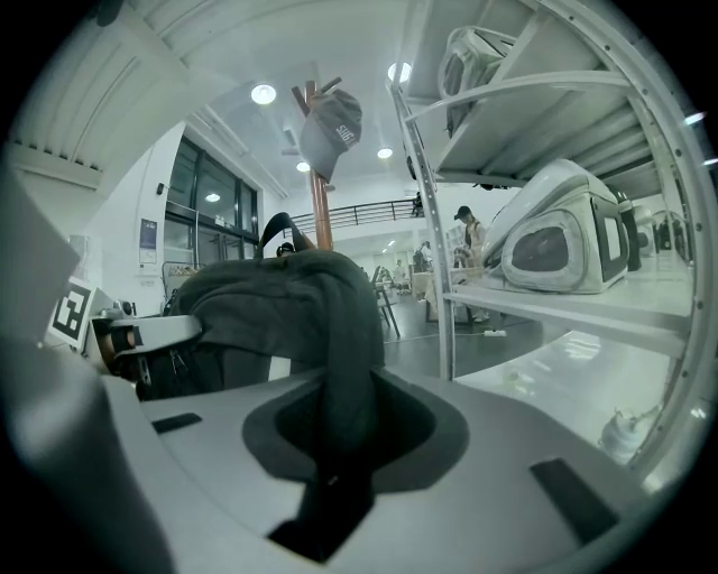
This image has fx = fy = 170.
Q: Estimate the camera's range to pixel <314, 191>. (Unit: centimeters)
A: 31.8 centimeters.
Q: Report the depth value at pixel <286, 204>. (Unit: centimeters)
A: 553.2 centimeters.
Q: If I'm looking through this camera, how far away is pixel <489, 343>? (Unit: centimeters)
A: 140.2 centimeters.
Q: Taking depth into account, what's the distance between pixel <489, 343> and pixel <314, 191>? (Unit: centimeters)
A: 195.4 centimeters.
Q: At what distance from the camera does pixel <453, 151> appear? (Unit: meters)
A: 0.377 meters.
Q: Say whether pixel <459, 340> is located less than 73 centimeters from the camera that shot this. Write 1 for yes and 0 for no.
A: 0
